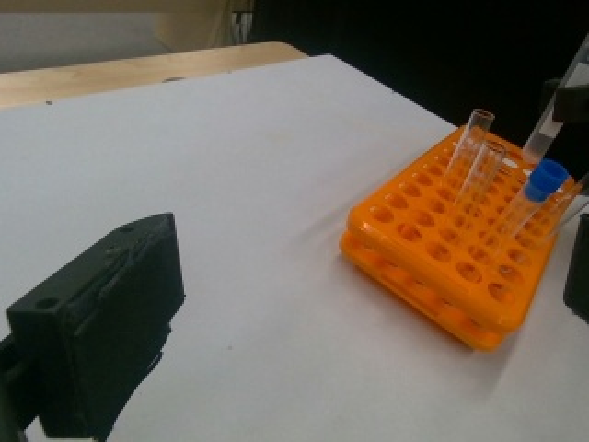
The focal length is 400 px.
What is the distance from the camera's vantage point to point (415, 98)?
46.60 inches

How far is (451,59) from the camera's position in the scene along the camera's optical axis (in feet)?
3.464

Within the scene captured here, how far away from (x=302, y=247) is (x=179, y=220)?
0.298ft

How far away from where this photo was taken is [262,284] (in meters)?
0.267

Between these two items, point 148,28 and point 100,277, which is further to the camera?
point 148,28

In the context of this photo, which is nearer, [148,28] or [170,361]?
[170,361]

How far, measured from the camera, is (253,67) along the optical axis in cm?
56.7

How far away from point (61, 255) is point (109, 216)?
1.63 inches

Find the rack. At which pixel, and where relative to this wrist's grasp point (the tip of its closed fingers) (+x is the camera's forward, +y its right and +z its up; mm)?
(442,267), offset (129, 71, -27)

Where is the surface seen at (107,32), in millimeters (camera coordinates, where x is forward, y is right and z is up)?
(2111, -942, 959)

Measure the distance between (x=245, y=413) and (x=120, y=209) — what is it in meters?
0.168

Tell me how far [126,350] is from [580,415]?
0.285 m

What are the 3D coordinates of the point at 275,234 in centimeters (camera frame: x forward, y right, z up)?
(30.4, -1.4, -1.0)

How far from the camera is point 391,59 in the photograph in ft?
3.970

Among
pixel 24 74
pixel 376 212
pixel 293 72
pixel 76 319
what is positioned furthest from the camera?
pixel 293 72

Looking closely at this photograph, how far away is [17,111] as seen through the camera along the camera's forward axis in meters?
0.351

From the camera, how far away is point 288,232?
1.009ft

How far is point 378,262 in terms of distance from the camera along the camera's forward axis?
0.268 metres
